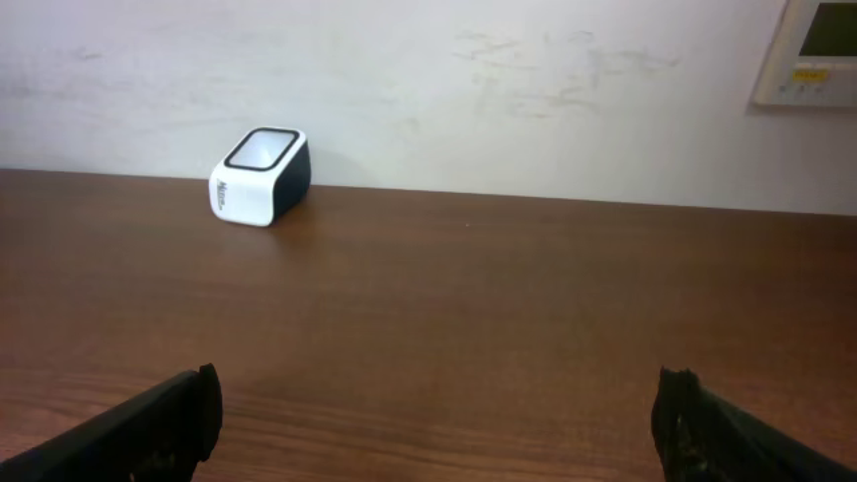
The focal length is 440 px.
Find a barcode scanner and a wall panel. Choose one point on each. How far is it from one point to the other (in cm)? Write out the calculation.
Barcode scanner: at (261, 177), depth ≈ 50.8 cm
Wall panel: at (810, 54), depth ≈ 48.6 cm
Difference in the image plane ≈ 64.0 cm
Depth difference = 50.8 − 48.6 = 2.2 cm
Straight-line distance = √(difference in the image plane² + depth difference²) = √(64.0² + 2.2²) = 64.0 cm
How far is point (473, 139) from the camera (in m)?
0.588
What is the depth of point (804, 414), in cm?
29.9
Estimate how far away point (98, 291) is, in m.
0.412
